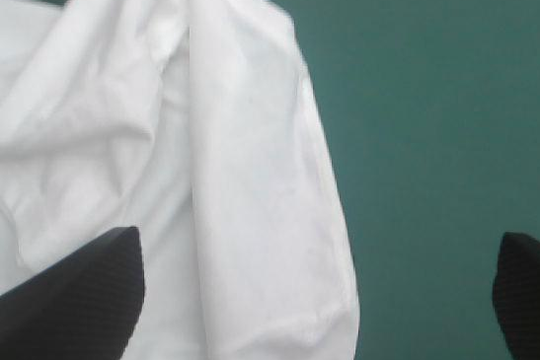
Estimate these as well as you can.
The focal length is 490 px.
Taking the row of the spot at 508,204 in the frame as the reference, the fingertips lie below it.
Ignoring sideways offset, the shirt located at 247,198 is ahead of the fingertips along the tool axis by 19.1 cm.
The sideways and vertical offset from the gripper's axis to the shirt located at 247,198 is 4.8 cm to the left and 8.4 cm down.
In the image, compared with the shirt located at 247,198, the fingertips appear lower.
